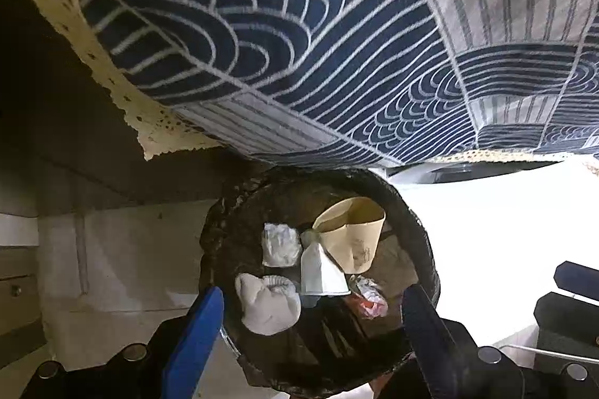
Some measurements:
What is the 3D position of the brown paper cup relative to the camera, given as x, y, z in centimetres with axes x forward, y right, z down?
(37.0, 4.0, 2.3)

